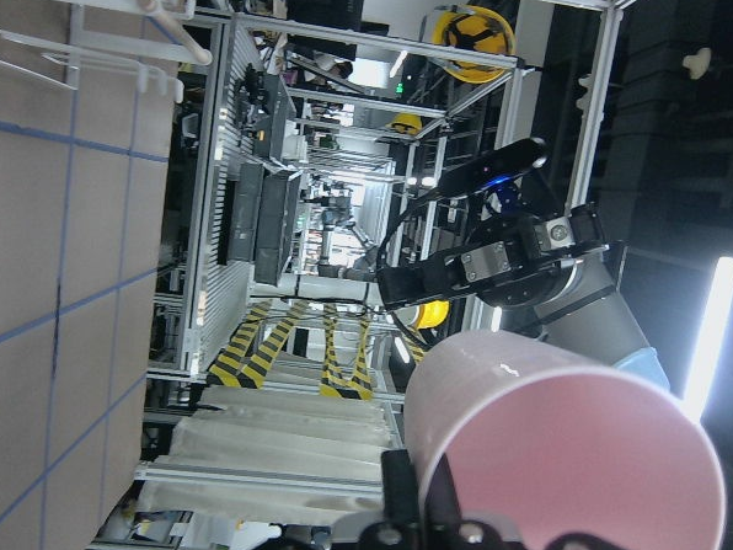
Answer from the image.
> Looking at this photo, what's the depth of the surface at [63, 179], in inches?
Approximately 30.5 inches.
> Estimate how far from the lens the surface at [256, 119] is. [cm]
Approximately 214.6 centimetres.
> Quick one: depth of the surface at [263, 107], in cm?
Approximately 219.7 centimetres.
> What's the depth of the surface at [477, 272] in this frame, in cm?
Approximately 37.7 centimetres.
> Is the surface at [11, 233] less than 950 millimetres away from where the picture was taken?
Yes.
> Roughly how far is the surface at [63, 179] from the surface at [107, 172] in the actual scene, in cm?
Approximately 16.2 centimetres.
